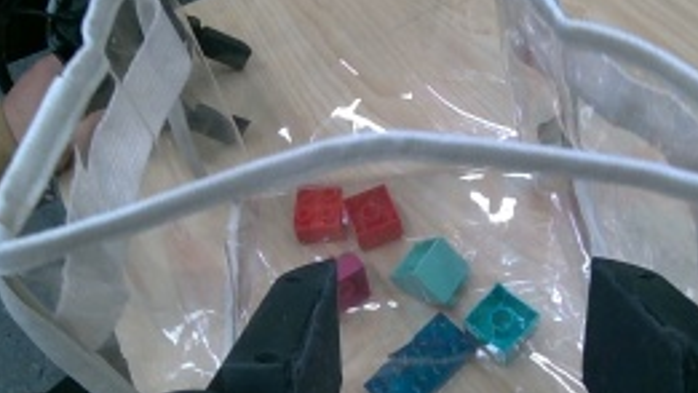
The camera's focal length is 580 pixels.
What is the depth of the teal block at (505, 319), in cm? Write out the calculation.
Real size: about 3.5 cm
Edge pixels: (481, 346), (521, 303)
Size in the image = sqrt((521 - 481)^2 + (346 - 303)^2) = 59 px
Depth = focal length * real size / size in the image = 580 * 3.5 / 59 = 34.4 cm
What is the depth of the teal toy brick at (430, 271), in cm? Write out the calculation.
Real size: about 3.7 cm
Edge pixels: (419, 295), (447, 240)
Size in the image = sqrt((447 - 419)^2 + (295 - 240)^2) = 62 px
Depth = focal length * real size / size in the image = 580 * 3.7 / 62 = 34.6 cm
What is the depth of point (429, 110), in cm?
44.3
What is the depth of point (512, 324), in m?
0.336
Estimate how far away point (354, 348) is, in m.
0.354
